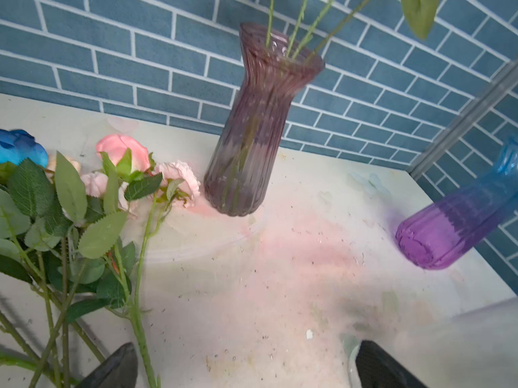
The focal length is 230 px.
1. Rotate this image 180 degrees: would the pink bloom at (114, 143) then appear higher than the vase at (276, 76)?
yes
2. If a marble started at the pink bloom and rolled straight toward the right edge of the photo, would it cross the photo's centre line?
yes
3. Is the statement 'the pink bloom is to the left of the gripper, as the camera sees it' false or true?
true
